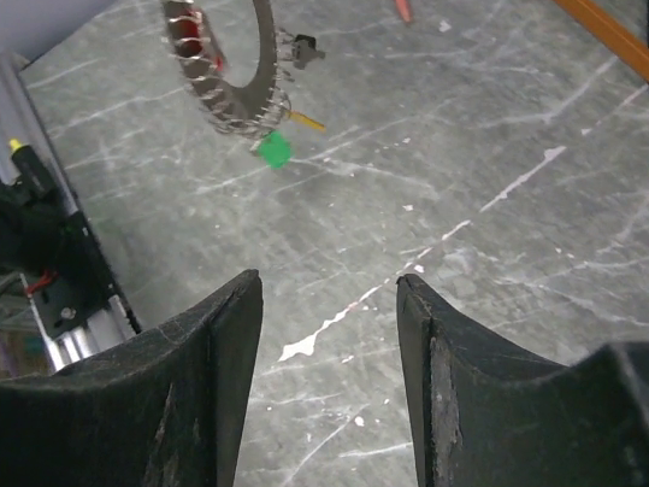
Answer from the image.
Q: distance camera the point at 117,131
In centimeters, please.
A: 55.4 cm
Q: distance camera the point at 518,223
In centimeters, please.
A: 41.7 cm
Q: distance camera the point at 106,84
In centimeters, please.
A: 57.6 cm
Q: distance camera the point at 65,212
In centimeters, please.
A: 53.9 cm
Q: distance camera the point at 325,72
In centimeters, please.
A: 50.5 cm
